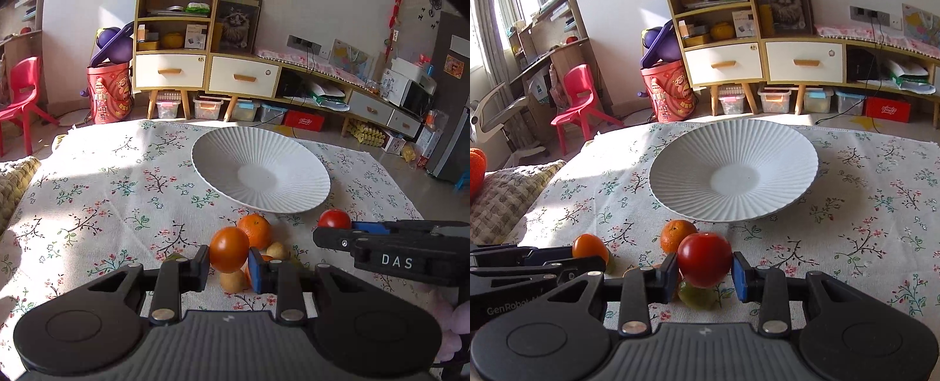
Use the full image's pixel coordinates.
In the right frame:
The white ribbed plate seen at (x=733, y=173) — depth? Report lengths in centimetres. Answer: 32.6 centimetres.
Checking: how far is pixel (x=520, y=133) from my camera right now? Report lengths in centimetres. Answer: 151.9 centimetres.
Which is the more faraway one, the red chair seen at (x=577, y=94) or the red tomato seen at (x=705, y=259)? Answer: The red chair.
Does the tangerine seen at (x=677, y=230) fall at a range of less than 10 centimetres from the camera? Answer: No.
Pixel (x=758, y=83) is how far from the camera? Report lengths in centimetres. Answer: 113.4 centimetres.
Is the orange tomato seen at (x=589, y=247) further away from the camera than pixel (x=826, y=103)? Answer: No.
